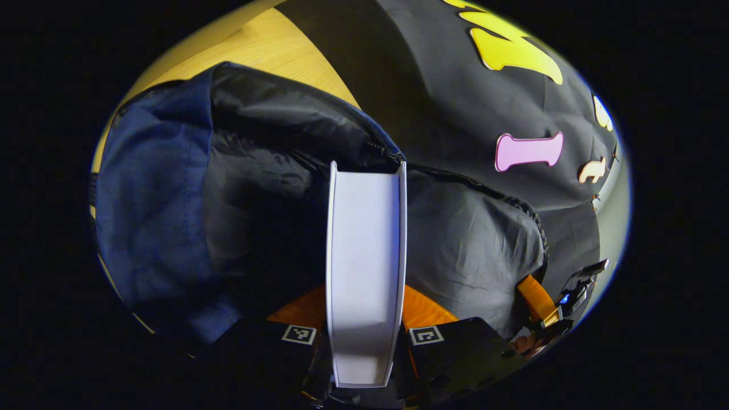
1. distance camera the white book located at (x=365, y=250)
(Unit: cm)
9.1 centimetres
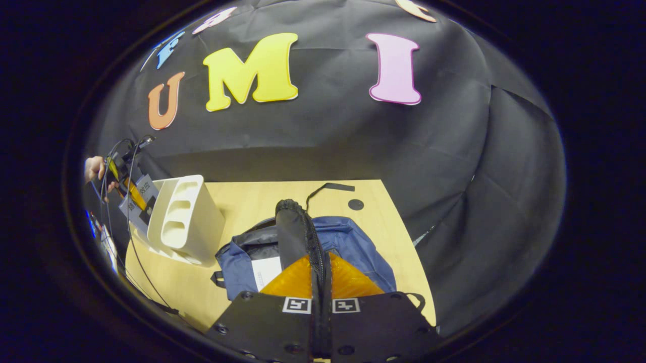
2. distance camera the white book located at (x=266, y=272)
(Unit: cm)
34.2 centimetres
